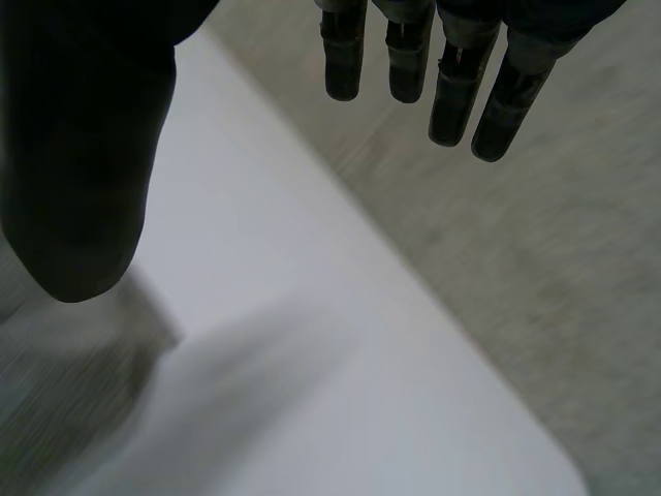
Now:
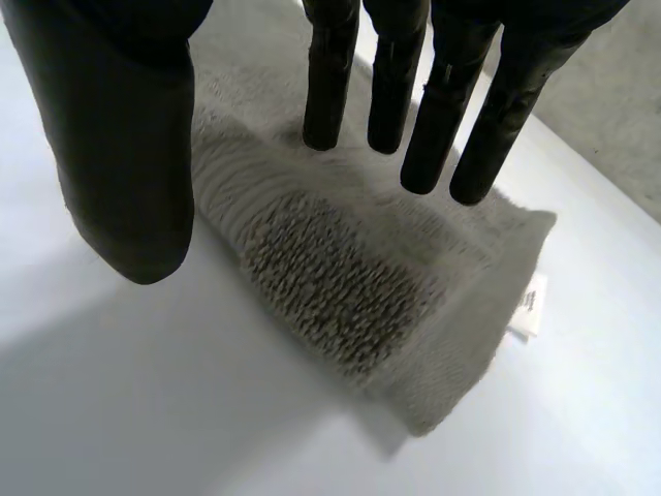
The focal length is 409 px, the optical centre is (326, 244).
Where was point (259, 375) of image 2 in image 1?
out of view
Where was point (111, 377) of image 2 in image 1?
out of view
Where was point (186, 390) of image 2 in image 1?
out of view
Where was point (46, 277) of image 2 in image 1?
out of view
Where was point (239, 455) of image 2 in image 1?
out of view
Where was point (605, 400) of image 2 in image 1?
out of view
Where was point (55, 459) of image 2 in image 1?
out of view
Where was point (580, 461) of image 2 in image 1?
out of view
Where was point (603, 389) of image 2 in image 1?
out of view
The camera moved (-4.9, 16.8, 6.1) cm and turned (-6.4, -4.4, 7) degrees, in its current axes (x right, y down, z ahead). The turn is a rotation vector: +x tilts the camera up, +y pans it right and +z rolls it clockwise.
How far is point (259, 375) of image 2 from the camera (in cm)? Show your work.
Match in image 1: out of view, so can't triangulate
Depth ≈ 22.1 cm
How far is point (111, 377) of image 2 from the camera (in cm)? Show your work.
Match in image 1: out of view, so can't triangulate
Depth ≈ 19.4 cm
